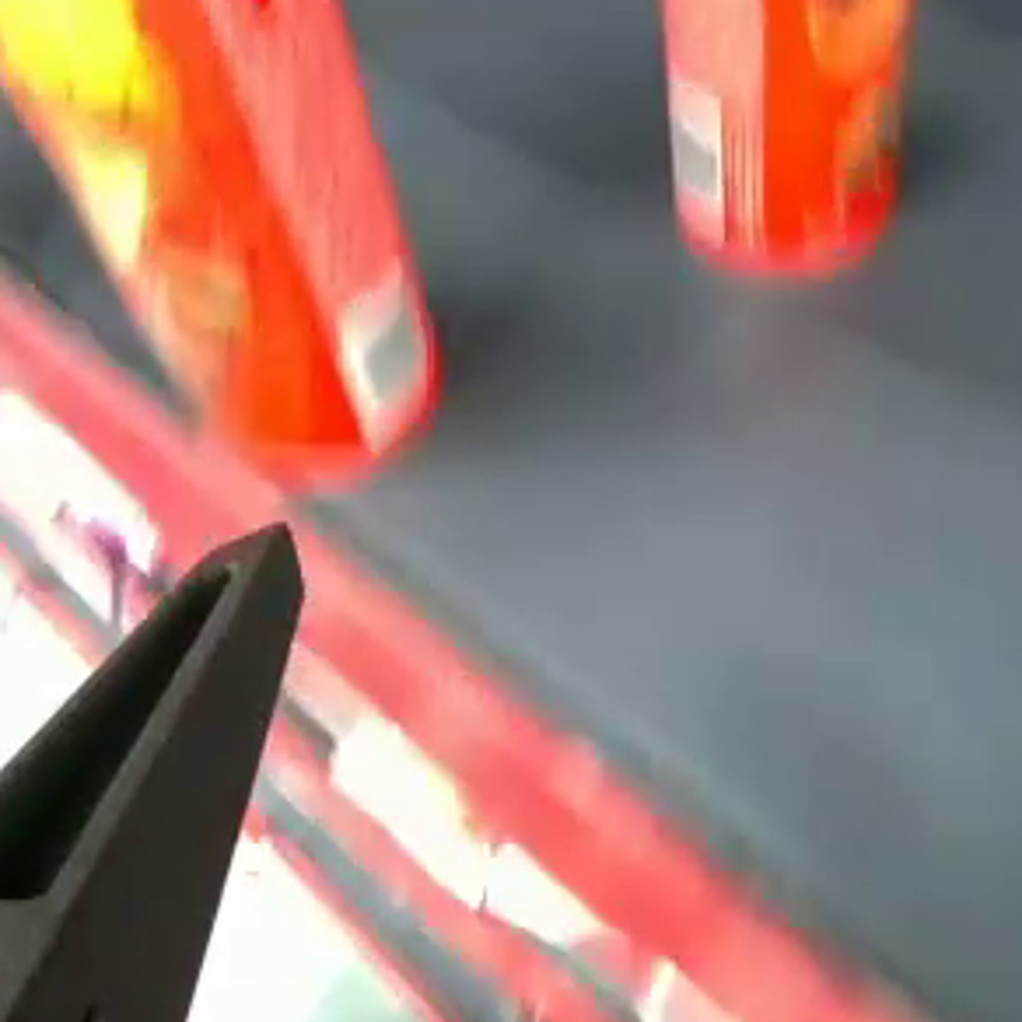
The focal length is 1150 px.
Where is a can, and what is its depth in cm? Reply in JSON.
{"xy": [785, 43], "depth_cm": 28.0}
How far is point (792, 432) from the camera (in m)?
0.297
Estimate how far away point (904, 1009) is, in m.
0.220
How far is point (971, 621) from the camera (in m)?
0.263
